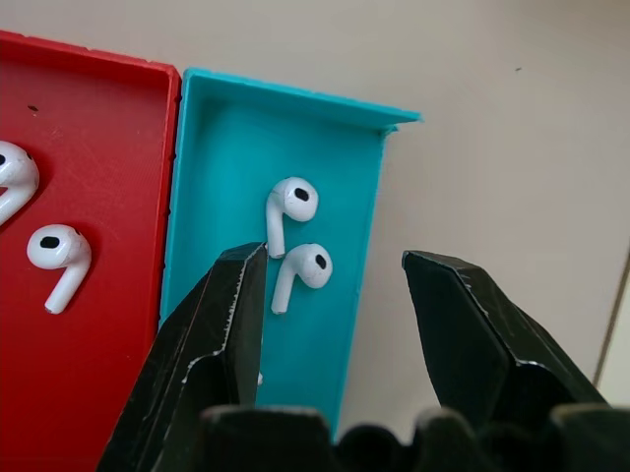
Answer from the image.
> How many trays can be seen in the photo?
There are two trays.
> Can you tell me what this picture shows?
A black gripper is held over a red tray and a turquoise tray, side by side on a pale surface, with white earbuds inside them.
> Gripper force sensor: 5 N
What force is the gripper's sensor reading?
The gripper's force sensor reads 5 N.
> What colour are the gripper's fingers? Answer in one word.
Black
> Which is the closer of the two, pixel [79, 51] or the blue tray @ [340, 147]?
Pixel [79, 51].
> Does the gap between the lens and pixel [195, 143] exceed 6 centimeters?
yes
